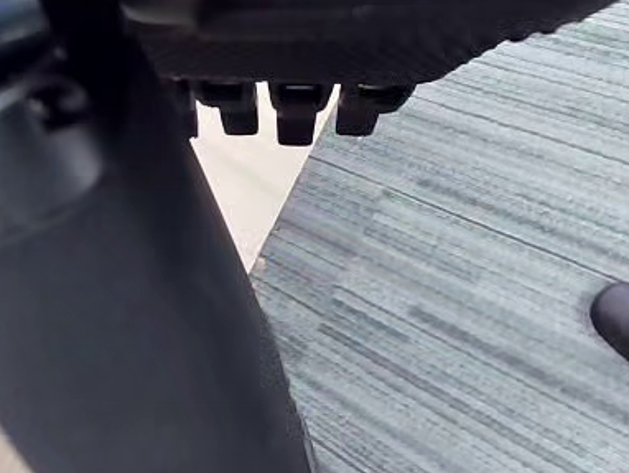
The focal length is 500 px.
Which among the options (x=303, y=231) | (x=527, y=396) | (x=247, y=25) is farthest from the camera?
(x=303, y=231)

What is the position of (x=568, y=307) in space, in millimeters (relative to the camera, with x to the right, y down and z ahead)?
(270, 74, 569)

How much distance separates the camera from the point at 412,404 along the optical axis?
1.989 ft

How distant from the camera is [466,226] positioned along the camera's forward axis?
610 mm

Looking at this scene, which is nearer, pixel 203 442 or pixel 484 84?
pixel 203 442

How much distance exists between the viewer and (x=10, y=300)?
55 mm

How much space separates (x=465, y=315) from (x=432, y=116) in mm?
247

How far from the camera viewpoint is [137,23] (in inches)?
2.24

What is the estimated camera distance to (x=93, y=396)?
0.210ft

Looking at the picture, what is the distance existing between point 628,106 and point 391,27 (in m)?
0.620

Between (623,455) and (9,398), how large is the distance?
0.621 metres

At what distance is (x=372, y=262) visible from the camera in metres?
0.640

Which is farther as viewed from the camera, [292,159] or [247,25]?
[292,159]

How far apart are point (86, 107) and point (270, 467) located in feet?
0.224

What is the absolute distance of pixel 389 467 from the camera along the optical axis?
1.988ft

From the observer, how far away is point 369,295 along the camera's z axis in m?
0.637

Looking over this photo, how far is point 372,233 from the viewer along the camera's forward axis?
645 millimetres

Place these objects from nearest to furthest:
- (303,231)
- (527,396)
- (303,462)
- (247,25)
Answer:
1. (247,25)
2. (303,462)
3. (527,396)
4. (303,231)

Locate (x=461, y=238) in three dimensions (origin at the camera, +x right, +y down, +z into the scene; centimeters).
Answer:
(17.2, 0.0, 61.1)

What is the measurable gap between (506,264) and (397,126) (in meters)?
0.214

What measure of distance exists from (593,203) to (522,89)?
15.3 centimetres

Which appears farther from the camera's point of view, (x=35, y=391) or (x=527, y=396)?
(x=527, y=396)

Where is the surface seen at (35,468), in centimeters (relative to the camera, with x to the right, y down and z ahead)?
(-3.9, 3.3, 6.9)
